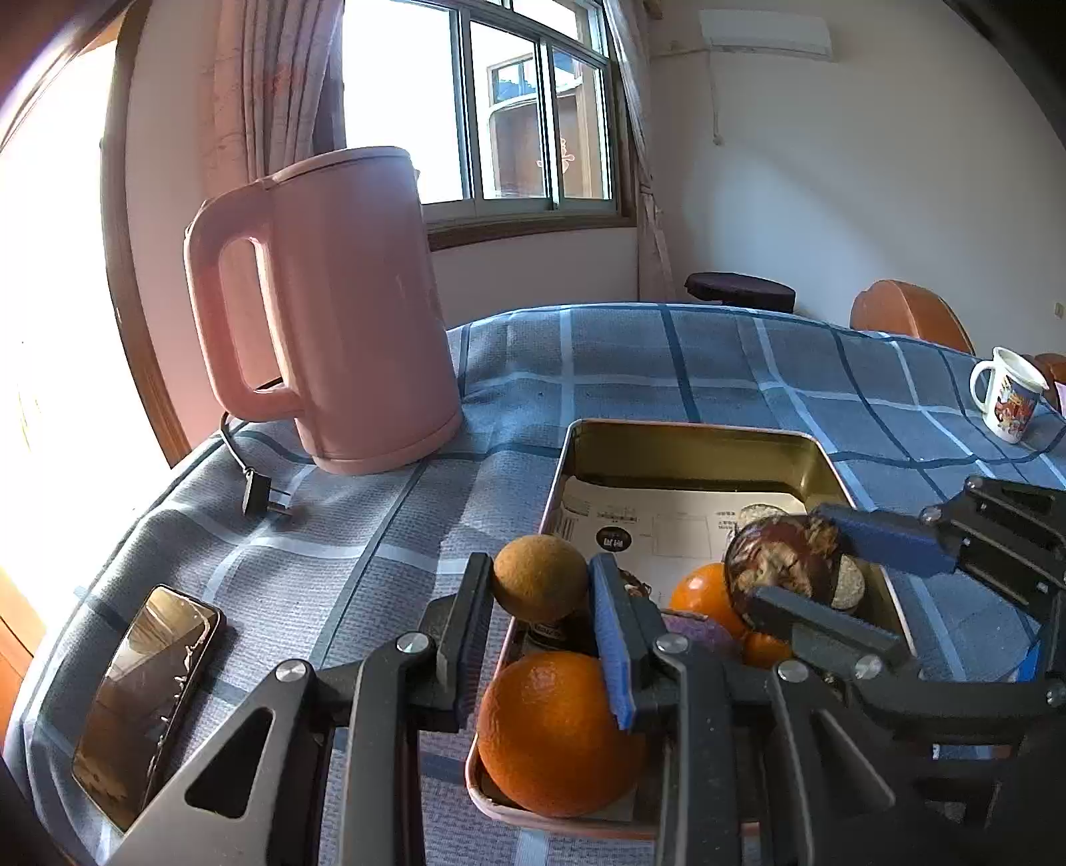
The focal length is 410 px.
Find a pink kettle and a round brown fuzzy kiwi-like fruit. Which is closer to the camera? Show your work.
Pink kettle: pixel (334, 226), depth ≈ 20.1 cm
Round brown fuzzy kiwi-like fruit: pixel (541, 575), depth ≈ 10.5 cm
Compare the depths: 10.5 < 20.1
Answer: round brown fuzzy kiwi-like fruit
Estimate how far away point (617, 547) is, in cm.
20.6
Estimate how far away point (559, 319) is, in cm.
39.0
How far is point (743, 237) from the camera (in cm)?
201.8
